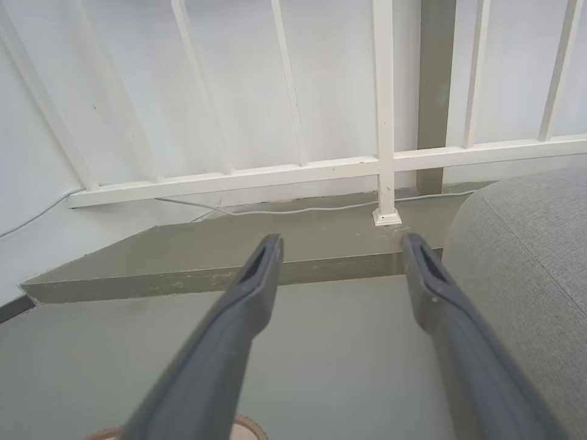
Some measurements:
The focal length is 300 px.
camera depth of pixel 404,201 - 886 mm.
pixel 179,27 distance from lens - 613 mm.
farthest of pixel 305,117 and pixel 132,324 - Pixel 305,117.
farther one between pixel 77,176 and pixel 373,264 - Pixel 77,176.
